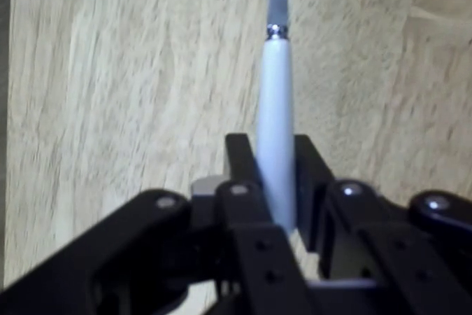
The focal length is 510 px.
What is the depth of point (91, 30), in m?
0.26
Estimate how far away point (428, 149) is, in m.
0.23
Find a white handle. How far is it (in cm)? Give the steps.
Location: (275, 162)
Endpoints: (257, 137), (293, 136)
Apparent size = √((293 - 257)² + (137 - 136)²) = 36 px
Real size ≈ 1.1 cm
Depth = focal length · real size / apparent size = 510 · 1.1 / 36 = 15.6 cm
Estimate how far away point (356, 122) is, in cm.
24.0
